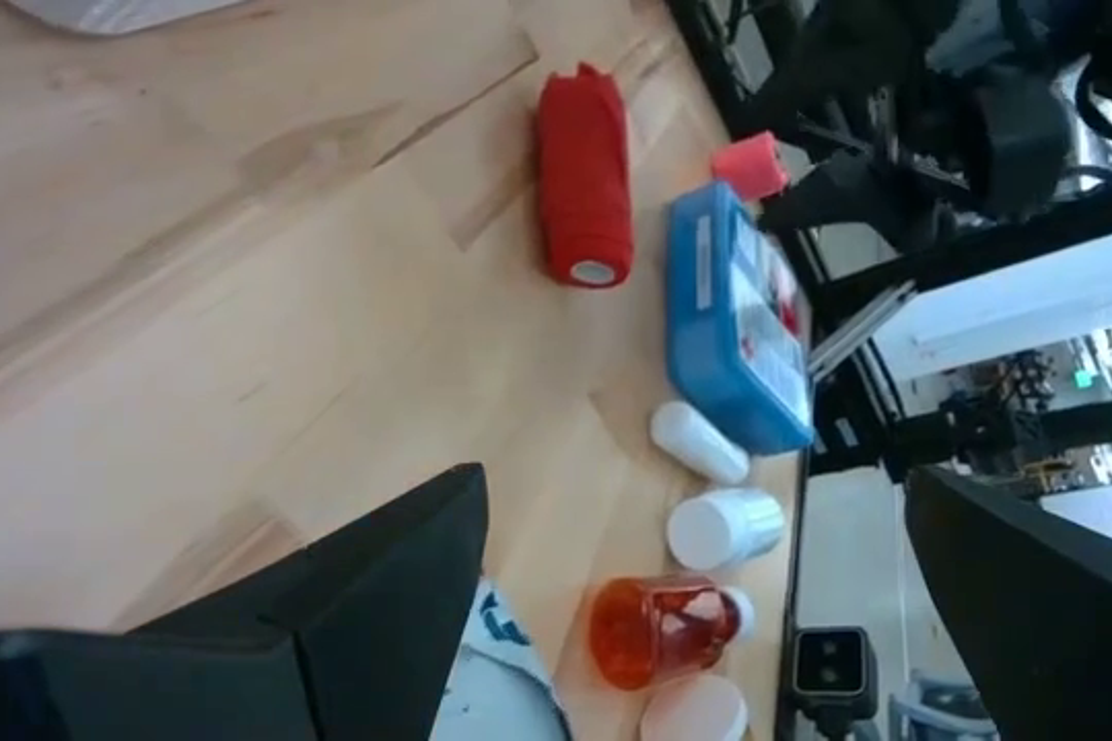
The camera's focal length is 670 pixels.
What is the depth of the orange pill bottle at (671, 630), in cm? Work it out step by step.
True size ~ 4.1 cm
Edges: (668, 578), (674, 676)
Size in pixels = sqrt((674 - 668)**2 + (676 - 578)**2) = 98 px
Distance from the camera = focal length * true size / size in pixels = 670 * 4.1 / 98 = 28.0 cm
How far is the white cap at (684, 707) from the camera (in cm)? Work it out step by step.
True size ~ 4.4 cm
Edges: (647, 707), (746, 707)
Size in pixels = 746 - 647 = 99 px
Distance from the camera = focal length * true size / size in pixels = 670 * 4.4 / 99 = 29.8 cm
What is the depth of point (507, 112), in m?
0.349
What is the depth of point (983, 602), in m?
0.086
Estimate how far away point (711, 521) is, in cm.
34.9
